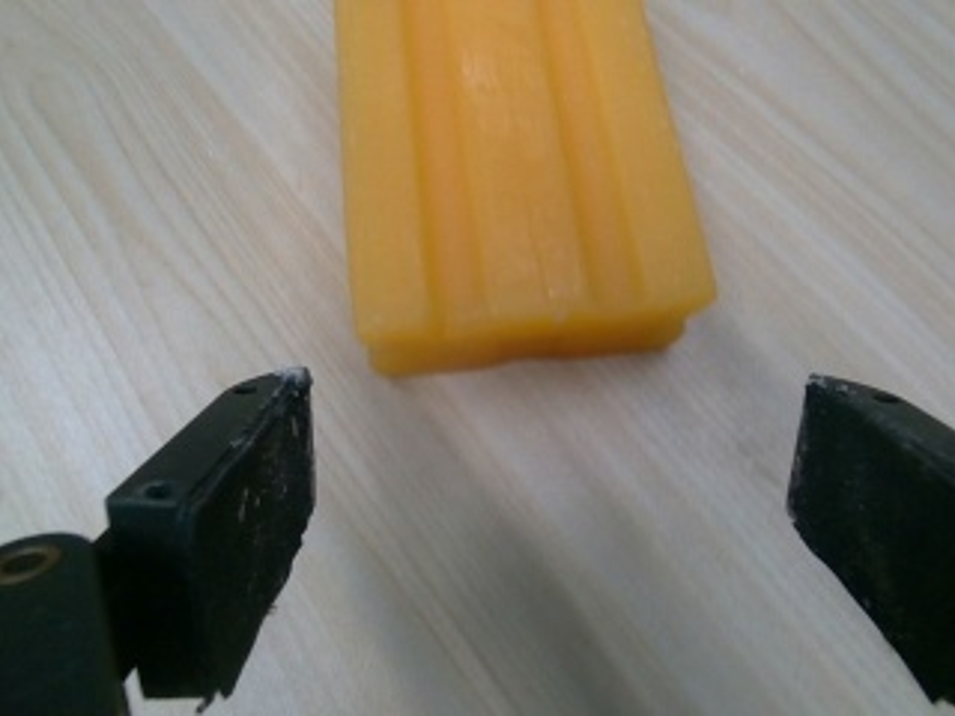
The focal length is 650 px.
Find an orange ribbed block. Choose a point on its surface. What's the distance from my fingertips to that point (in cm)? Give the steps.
Where the fingertips would meet: pixel (539, 407), depth ≈ 11.2 cm
Orange ribbed block: pixel (526, 243), depth ≈ 12.9 cm
Forward = object depth - fingertip depth = 12.9 - 11.2 = 1.7 cm
Right of the fingertips ≈ -0.1 cm
Down from the fingertips ≈ -3.1 cm
Straight-line distance = sqrt(forward^2 + right^2 + down^2) = sqrt(1.7^2 + (-0.1)^2 + (-3.1)^2) = 3.5 cm
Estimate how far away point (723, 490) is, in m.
0.146
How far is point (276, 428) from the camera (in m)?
0.082
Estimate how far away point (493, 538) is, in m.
0.141
